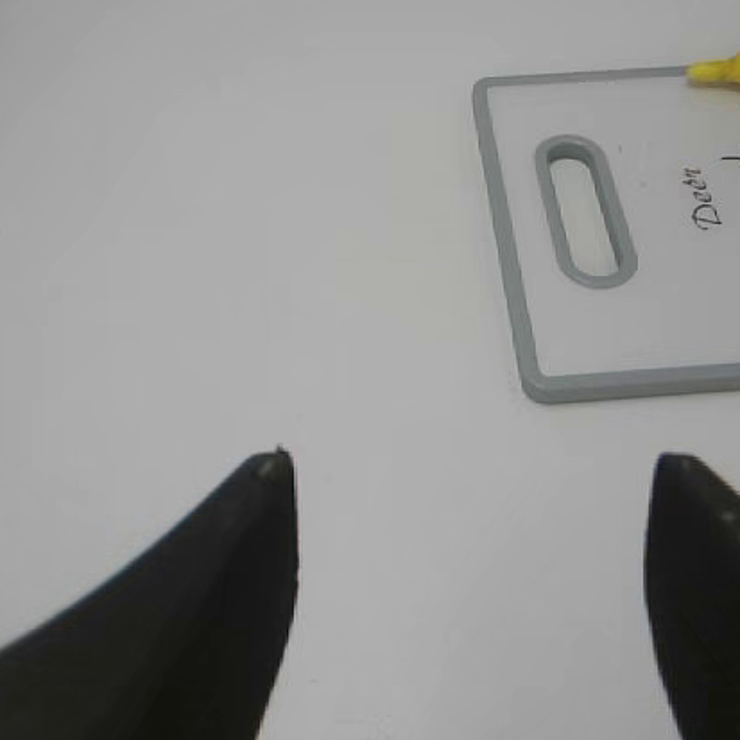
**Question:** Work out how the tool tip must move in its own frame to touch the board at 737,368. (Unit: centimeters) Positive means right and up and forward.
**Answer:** +12.5, -10.3, +26.3

